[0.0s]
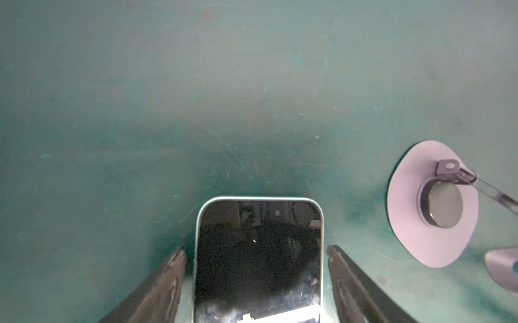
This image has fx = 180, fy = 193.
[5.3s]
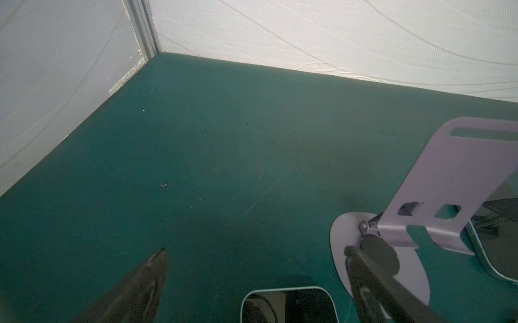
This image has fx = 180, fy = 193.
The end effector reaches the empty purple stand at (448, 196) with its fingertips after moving 0.123m right, 0.014m up and 0.029m forward.
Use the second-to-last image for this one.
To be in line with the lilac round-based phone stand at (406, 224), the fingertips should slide 0.109m right.
